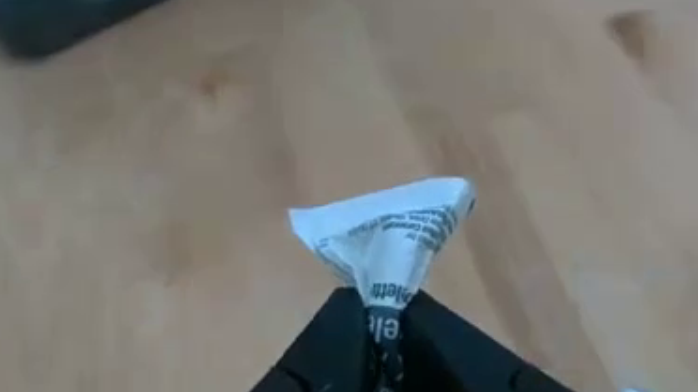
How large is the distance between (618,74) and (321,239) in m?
0.178

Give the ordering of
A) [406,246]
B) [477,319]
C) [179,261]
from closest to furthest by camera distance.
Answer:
[406,246]
[477,319]
[179,261]

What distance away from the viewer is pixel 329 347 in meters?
0.080

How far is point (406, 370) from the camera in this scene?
0.094 metres

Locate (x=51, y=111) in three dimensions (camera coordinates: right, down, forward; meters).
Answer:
(-0.132, -0.038, 0.263)

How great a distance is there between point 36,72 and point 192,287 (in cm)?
14.3

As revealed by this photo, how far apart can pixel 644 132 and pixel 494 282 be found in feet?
0.276

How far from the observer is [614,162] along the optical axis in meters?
0.224

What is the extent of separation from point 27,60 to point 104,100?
0.053 m

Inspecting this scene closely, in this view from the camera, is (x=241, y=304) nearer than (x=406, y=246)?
No

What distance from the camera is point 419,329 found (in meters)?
0.088

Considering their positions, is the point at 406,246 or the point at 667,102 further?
the point at 667,102

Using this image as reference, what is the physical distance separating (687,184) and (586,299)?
0.193 ft

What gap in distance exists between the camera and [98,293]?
21.5 cm

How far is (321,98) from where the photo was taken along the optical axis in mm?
252

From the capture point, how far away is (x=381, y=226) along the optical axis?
11.4 centimetres

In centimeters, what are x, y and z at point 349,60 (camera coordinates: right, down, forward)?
(0.0, -5.8, 26.2)

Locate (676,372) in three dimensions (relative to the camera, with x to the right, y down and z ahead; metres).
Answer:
(0.097, 0.053, 0.184)

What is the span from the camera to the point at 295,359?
0.077m

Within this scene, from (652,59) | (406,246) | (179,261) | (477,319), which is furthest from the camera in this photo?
(652,59)

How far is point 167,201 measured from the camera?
0.764 feet

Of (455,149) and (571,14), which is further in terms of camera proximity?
(571,14)

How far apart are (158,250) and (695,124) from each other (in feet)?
0.668
